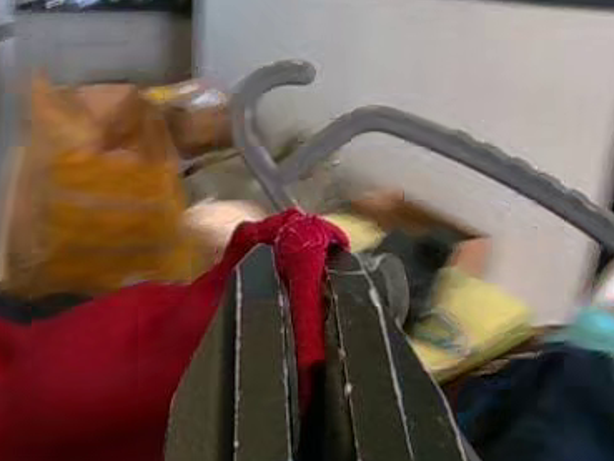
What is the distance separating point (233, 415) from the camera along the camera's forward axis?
0.241 ft

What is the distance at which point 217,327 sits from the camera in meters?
0.083

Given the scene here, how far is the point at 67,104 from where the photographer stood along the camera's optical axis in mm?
768

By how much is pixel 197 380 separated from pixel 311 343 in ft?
0.047

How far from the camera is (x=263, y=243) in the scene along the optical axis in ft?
0.332

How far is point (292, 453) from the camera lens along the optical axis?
0.070 m

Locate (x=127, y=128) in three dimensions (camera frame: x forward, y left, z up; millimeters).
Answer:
(802, 219, 124)

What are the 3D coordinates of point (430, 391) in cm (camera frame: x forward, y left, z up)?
(7.7, -1.3, -1.7)

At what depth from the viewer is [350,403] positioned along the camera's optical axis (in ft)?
0.243

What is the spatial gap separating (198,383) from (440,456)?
27 mm

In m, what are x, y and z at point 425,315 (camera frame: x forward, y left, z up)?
(0.926, -0.153, -0.109)

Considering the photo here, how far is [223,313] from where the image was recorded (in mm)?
85

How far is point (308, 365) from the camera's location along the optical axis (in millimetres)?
81

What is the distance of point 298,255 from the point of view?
9.3 cm
